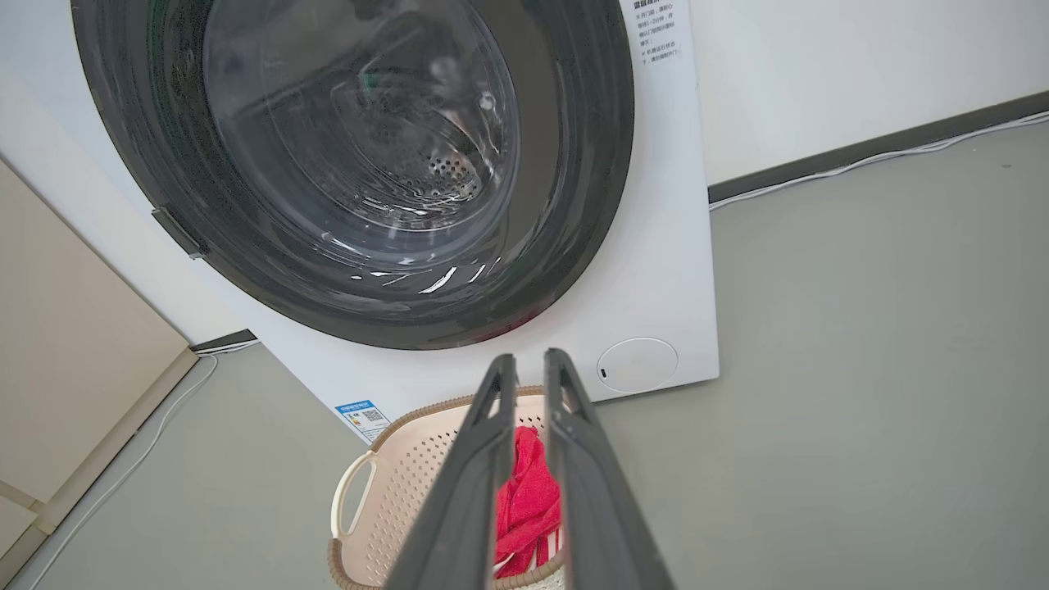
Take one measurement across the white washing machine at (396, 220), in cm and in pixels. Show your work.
Physical size: about 59.4 cm
Opposite edges: (156, 220), (708, 220)
Apparent size = 708 - 156 = 552 px
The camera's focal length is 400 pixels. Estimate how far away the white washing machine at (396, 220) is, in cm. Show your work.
Distance from the camera = focal length * physical size / apparent size = 400 * 59.4 / 552 = 43.0 cm
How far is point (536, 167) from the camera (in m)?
0.383
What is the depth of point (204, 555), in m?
0.696
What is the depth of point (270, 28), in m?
0.345
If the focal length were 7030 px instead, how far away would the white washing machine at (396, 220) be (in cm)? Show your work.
Distance from the camera = focal length * physical size / apparent size = 7030 * 59.4 / 552 = 756.5 cm
